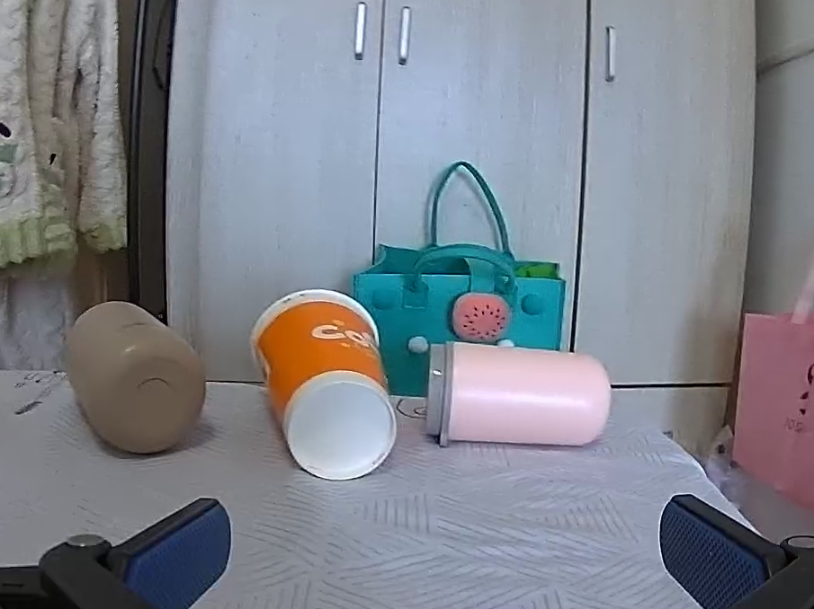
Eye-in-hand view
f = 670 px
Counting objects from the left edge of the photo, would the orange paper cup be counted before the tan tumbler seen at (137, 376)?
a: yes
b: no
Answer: b
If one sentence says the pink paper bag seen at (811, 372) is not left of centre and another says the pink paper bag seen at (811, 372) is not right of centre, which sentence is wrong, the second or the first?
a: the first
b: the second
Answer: b
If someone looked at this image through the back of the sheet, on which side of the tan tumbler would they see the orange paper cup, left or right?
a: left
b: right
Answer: a
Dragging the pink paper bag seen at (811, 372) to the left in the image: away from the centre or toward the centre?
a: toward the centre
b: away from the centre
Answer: a
